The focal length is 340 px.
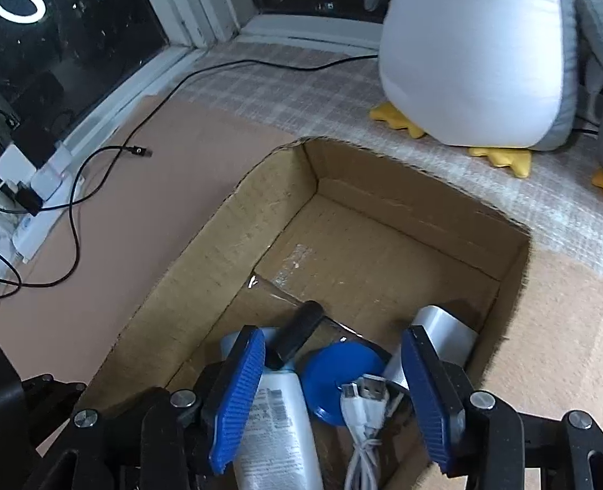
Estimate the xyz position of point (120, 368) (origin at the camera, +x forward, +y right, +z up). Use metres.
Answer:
(0.183, -0.115, -0.076)

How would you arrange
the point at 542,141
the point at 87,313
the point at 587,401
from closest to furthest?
1. the point at 587,401
2. the point at 542,141
3. the point at 87,313

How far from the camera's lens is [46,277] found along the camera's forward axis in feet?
1.042

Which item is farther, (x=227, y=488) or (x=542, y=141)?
(x=542, y=141)

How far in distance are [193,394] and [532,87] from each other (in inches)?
9.99

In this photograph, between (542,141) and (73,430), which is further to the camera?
(542,141)

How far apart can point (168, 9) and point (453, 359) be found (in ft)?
1.893

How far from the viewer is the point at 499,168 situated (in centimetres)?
24.5

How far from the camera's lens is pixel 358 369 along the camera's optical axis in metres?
0.181

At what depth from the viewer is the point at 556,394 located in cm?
15.4

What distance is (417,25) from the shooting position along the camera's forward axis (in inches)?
7.80

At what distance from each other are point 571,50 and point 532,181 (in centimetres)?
11.6

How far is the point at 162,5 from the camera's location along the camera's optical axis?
41.0cm

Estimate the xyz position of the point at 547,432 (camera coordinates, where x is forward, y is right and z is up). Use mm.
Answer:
(58, 59, -47)

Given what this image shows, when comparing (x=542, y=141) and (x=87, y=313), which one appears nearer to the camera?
(x=542, y=141)

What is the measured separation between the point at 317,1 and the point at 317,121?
0.232 metres

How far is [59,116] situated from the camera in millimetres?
397

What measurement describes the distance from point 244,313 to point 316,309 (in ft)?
0.178

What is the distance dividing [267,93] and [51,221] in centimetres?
31.6

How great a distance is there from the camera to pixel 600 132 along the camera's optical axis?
197 mm

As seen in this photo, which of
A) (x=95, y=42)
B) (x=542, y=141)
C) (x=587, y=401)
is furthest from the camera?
(x=95, y=42)

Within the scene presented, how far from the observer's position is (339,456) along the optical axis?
17.1 centimetres

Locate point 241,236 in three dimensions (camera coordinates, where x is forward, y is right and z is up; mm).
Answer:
(227, -40, 6)
